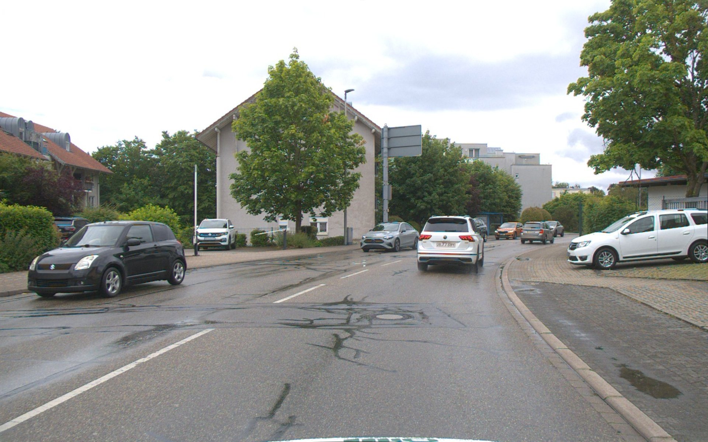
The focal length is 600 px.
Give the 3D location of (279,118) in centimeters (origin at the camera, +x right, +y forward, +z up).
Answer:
(-421, 3113, 496)

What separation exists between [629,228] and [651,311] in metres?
8.12

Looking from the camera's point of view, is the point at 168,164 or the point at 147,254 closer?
the point at 147,254

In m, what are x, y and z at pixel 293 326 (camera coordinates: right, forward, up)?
(-0.94, 8.45, -1.47)

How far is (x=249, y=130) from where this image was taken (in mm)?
31859

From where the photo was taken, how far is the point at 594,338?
8.00 meters

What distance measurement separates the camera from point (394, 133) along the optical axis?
37318mm

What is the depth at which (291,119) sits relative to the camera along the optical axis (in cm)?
3514

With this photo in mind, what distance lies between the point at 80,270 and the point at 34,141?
52.9m

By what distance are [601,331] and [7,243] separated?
15.4m

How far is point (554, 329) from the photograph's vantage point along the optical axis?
8.51 metres

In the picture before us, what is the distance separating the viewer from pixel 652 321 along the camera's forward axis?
349 inches

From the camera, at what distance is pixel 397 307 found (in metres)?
10.6

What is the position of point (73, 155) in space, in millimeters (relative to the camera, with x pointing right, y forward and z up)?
(-31863, 66325, 6589)

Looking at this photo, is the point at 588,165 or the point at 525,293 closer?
the point at 525,293

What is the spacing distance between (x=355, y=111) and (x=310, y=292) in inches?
1326

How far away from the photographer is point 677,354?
6782 millimetres

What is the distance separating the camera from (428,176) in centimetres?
4972

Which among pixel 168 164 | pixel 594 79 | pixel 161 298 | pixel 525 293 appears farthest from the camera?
pixel 168 164

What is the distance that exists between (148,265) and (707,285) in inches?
463

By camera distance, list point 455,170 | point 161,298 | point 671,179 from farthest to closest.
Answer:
point 455,170, point 671,179, point 161,298

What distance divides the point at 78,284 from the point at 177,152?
2657 inches
